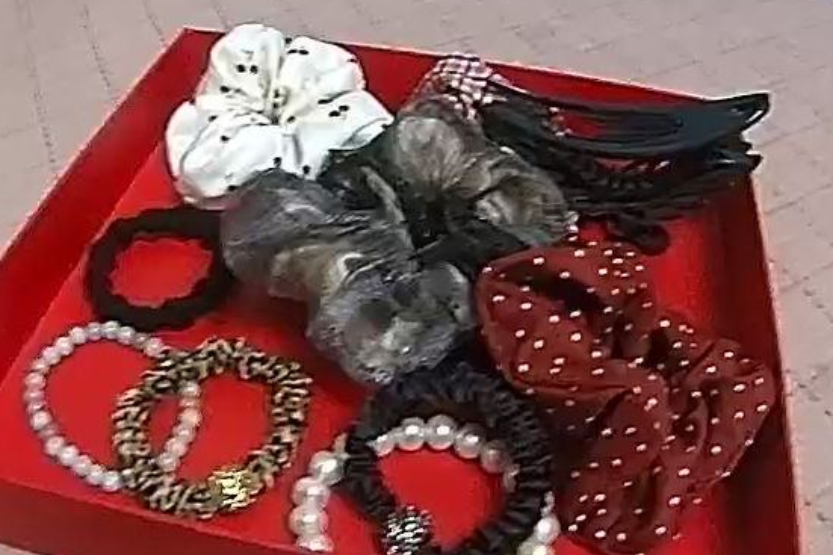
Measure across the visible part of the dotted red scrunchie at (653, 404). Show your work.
Actual span ≈ 8.2 cm
Opposite edges: (476, 287), (709, 487)
Apparent span = √((709 - 476)² + (487 - 287)²) = 307 px
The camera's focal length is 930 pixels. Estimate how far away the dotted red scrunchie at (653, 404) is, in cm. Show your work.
Distance from the camera = focal length · actual span / apparent span = 930 · 8.2 / 307 = 24.8 cm
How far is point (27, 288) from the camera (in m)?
0.285
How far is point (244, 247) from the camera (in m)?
0.250
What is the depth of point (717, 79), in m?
0.423
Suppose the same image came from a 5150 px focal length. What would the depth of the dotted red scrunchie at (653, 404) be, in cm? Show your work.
Distance from the camera = focal length · actual span / apparent span = 5150 · 8.2 / 307 = 137.6 cm
